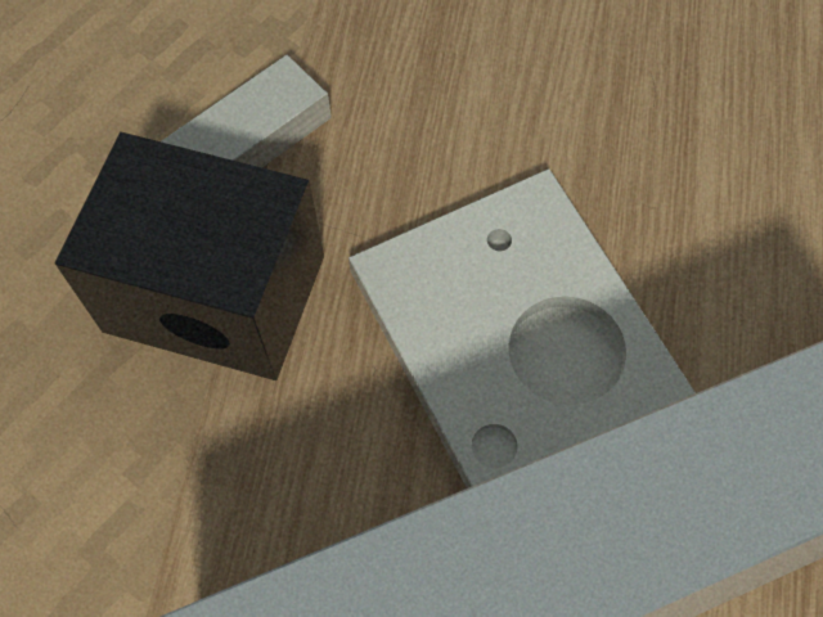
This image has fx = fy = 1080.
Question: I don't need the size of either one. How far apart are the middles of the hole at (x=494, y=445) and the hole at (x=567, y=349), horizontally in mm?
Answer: 50 mm.

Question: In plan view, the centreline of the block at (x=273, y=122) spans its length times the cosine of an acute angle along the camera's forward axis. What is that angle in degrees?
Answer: 51 degrees.

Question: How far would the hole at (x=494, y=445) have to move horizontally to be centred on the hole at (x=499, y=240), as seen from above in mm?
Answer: 90 mm.

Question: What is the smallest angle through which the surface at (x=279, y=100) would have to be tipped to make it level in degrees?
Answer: 0 degrees.

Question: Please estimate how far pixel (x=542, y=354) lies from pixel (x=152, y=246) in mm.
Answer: 160 mm.

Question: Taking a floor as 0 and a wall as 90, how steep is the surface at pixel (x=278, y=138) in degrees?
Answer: 89 degrees.

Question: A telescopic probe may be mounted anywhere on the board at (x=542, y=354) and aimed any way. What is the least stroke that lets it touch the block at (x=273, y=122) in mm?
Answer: 66 mm.

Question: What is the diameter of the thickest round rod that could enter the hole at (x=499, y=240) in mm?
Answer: 11 mm.

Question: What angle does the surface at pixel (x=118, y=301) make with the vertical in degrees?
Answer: 0 degrees.

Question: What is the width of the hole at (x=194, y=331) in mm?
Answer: 28 mm.

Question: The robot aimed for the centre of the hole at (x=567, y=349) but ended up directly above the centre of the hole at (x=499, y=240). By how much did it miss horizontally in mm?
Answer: 56 mm.

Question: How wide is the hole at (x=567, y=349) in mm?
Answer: 47 mm.

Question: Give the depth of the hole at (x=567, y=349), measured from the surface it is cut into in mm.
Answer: 10 mm.

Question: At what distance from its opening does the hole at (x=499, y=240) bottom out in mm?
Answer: 10 mm.

